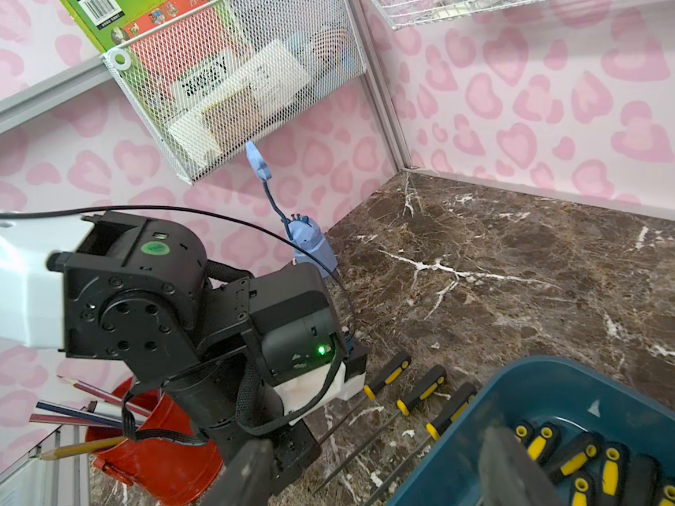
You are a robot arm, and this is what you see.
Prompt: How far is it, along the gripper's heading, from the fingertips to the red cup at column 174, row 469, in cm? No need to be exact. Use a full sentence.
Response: The approach depth from the fingertips to the red cup at column 174, row 469 is about 20 centimeters.

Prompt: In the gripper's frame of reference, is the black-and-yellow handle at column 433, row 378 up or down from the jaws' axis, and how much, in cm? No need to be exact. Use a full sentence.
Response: The gripper's vertical error to the black-and-yellow handle at column 433, row 378, expressed in its own frame, is 22 centimeters down.

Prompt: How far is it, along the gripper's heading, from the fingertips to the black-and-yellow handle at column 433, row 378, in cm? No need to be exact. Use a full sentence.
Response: The approach depth from the fingertips to the black-and-yellow handle at column 433, row 378 is about 25 centimeters.

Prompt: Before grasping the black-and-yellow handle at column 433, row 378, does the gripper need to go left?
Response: no

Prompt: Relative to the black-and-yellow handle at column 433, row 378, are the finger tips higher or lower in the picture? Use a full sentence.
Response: In the picture, the finger tips appear lower than the black-and-yellow handle at column 433, row 378.

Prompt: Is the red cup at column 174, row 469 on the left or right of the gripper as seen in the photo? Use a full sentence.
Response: With respect to the fingers, the red cup at column 174, row 469 is located on the left.

